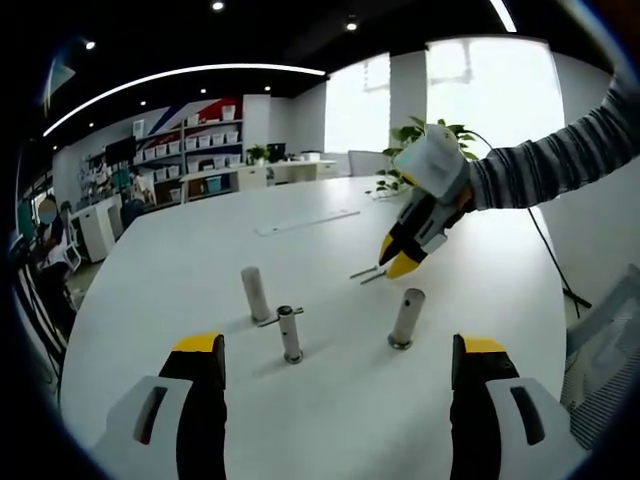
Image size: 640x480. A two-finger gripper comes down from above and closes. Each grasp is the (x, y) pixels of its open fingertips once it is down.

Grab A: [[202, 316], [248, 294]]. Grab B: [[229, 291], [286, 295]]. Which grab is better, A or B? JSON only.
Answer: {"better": "B", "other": "finger_hits_object"}

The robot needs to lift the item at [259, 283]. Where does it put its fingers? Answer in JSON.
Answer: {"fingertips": [[230, 302], [280, 288]]}

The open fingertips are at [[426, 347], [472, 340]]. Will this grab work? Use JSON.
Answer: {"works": false, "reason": "misses"}

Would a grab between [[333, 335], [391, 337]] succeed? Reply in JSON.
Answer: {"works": false, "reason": "misses"}

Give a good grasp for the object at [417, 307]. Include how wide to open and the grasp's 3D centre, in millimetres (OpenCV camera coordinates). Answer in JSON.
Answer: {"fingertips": [[381, 320], [430, 318]], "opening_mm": 49, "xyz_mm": [68, 69, 180]}

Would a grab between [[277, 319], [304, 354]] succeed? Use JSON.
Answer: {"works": true}

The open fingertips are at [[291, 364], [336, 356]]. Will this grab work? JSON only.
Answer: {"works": false, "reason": "misses"}

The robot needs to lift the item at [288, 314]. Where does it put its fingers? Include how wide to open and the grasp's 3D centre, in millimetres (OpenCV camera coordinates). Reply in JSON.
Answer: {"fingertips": [[269, 339], [309, 333]], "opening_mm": 35, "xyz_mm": [-37, 77, 164]}

